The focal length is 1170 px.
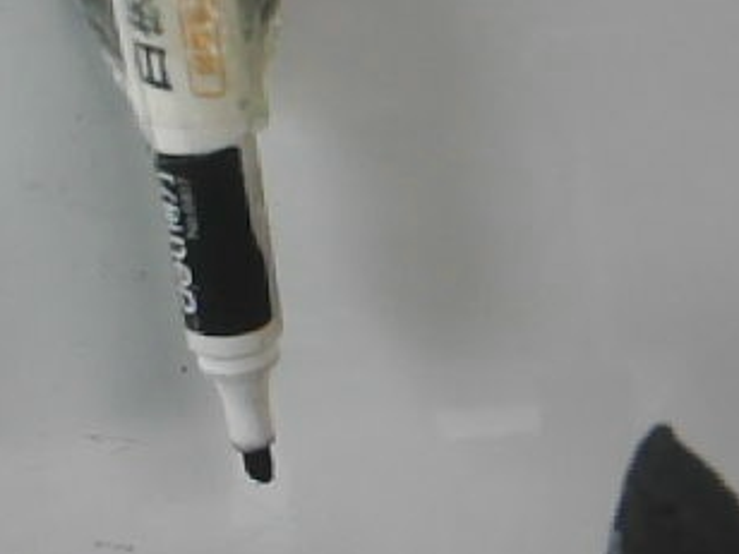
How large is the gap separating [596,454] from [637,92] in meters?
0.07

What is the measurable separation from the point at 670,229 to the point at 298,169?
0.07 m

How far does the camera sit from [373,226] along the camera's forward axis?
0.20 m

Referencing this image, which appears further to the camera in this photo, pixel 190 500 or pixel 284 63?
pixel 190 500

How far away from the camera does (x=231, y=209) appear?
0.535 feet

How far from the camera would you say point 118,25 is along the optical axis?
0.515 ft

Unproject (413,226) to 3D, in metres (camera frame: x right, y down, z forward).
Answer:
(0.007, -0.008, 0.200)

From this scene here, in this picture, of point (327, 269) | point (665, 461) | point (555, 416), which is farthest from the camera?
point (555, 416)

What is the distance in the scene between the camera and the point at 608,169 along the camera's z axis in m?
0.20

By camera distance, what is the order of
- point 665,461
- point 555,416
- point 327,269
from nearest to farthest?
1. point 665,461
2. point 327,269
3. point 555,416

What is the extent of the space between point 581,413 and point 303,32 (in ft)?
0.30

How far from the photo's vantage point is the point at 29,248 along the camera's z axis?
0.618 feet

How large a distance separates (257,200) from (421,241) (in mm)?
43

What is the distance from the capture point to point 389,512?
8.91 inches

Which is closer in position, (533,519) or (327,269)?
(327,269)

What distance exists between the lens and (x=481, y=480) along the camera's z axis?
8.94 inches

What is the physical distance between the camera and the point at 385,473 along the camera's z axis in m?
0.22

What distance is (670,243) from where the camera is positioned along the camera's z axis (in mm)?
211

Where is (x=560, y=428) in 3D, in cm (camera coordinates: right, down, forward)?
(3.6, 2.8, 22.5)

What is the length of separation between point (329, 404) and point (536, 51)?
71 mm

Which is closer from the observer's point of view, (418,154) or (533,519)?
(418,154)

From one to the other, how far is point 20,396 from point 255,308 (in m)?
0.06

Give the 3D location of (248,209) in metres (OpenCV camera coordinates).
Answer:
(-0.017, -0.009, 0.165)
